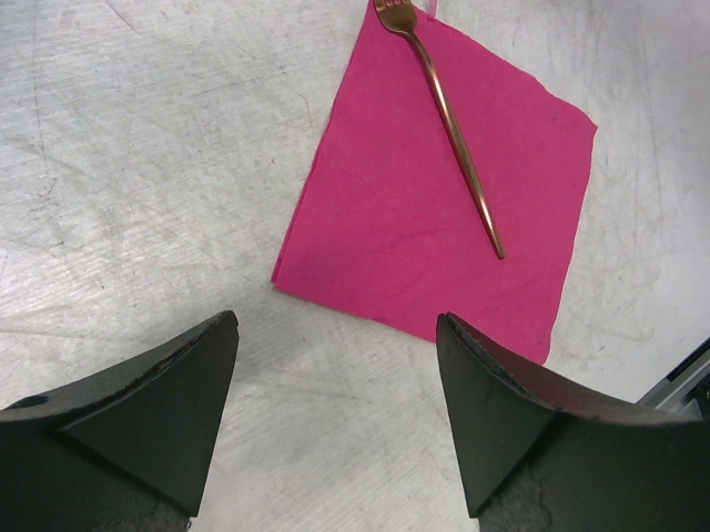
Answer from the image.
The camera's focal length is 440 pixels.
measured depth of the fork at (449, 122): 27.5cm.
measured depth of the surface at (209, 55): 22.8cm.
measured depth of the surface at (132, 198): 21.1cm.
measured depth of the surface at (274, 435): 23.1cm.
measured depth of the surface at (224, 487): 22.0cm.
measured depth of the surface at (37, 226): 19.5cm.
